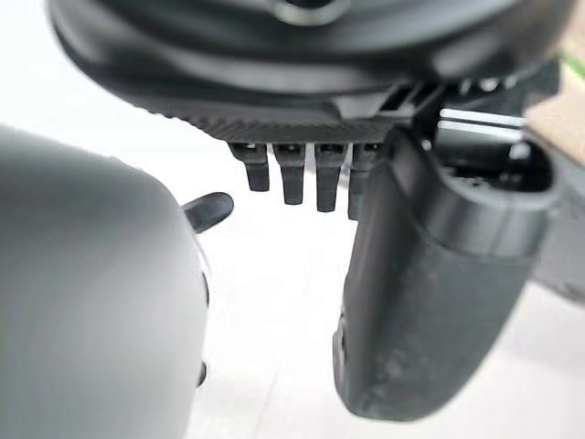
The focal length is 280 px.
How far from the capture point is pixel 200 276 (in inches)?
5.57

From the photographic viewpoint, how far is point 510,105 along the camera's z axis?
54 mm

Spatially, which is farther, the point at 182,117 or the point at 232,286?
the point at 232,286

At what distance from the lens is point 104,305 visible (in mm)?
113

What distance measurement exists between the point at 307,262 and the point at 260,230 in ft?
0.420

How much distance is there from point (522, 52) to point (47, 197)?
0.120 m

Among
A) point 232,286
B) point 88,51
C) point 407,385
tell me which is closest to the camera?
point 88,51

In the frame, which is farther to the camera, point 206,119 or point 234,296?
point 234,296

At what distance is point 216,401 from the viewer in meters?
0.546

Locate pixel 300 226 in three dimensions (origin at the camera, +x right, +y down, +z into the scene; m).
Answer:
(-0.013, -0.004, 0.615)

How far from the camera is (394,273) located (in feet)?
0.201

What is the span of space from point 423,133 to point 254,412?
0.663 metres

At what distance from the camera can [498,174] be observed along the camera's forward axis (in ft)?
0.188

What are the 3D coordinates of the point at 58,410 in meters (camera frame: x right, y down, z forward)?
(-0.087, 0.064, 0.096)

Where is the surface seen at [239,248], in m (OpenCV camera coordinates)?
(-0.136, 0.042, 0.571)

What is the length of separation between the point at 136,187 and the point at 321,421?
69.4 cm

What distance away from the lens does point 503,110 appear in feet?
0.178

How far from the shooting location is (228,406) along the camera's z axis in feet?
1.814

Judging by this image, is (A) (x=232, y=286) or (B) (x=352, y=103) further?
(A) (x=232, y=286)

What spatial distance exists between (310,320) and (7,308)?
1.851 feet

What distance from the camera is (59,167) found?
8.9 centimetres

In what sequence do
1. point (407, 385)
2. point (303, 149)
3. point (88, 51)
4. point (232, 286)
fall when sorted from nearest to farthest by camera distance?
point (88, 51) < point (407, 385) < point (303, 149) < point (232, 286)

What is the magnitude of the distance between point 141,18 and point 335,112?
0.037 meters
